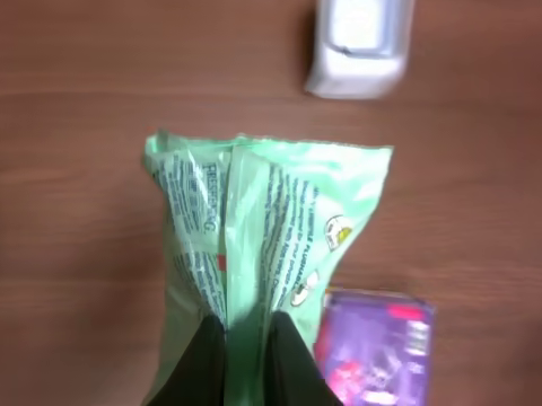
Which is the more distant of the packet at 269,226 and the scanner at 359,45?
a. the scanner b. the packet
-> a
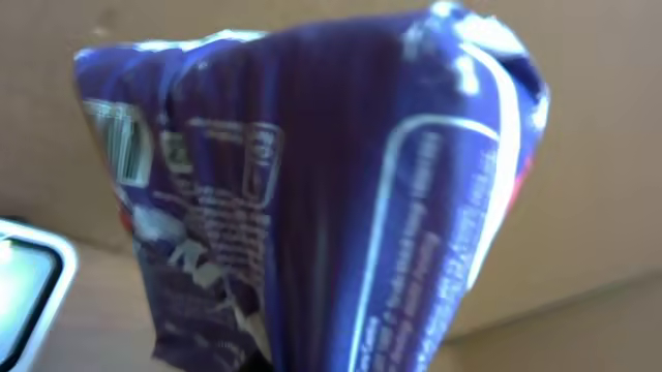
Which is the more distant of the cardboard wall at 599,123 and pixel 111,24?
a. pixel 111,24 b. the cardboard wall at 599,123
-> b
